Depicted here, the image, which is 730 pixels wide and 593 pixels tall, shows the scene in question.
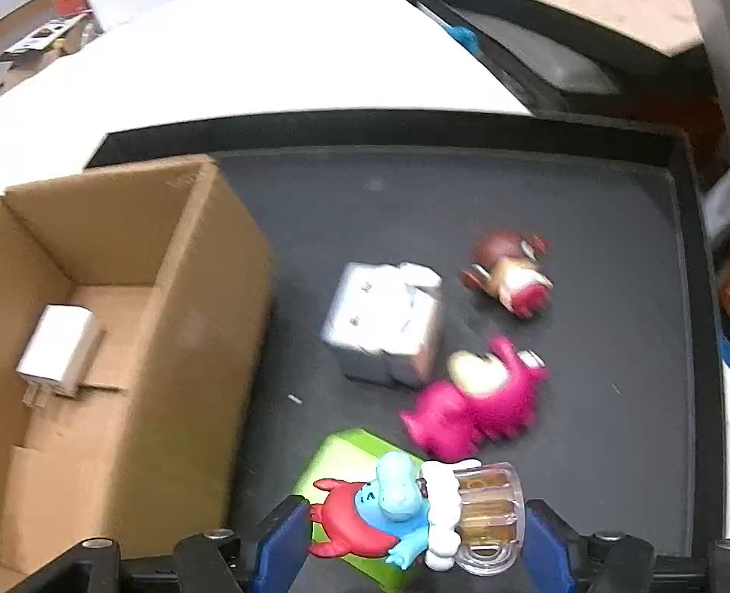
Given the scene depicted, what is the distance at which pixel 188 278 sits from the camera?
8.81 inches

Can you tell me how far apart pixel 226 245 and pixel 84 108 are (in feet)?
1.314

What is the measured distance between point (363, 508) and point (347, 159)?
0.935 feet

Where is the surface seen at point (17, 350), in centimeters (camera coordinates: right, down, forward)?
(-21.4, 2.5, 29.4)

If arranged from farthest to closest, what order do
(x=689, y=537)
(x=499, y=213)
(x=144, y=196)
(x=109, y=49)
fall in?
(x=109, y=49)
(x=499, y=213)
(x=144, y=196)
(x=689, y=537)

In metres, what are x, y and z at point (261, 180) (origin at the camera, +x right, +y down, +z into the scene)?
(-0.072, -0.081, 0.380)

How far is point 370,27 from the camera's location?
0.490 m

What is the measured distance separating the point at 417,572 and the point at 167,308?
0.158 metres

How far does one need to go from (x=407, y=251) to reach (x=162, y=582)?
25.9 cm

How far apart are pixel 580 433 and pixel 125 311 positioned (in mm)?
273

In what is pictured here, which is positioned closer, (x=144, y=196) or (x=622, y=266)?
(x=144, y=196)

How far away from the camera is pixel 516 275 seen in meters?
0.273

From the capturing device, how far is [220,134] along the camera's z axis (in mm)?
390

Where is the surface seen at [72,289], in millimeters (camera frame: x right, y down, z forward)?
(-199, -10, 343)

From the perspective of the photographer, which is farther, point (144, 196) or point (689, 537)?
point (144, 196)

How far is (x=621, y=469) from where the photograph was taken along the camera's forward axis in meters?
0.238

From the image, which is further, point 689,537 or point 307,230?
point 307,230

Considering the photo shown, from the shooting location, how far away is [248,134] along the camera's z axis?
1.262 feet

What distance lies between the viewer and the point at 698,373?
0.809 ft

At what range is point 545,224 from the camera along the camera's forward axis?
31.8 cm

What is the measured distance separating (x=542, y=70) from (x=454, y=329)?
0.293m

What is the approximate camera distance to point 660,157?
1.043 ft

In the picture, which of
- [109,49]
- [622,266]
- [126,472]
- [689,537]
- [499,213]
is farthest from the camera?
[109,49]
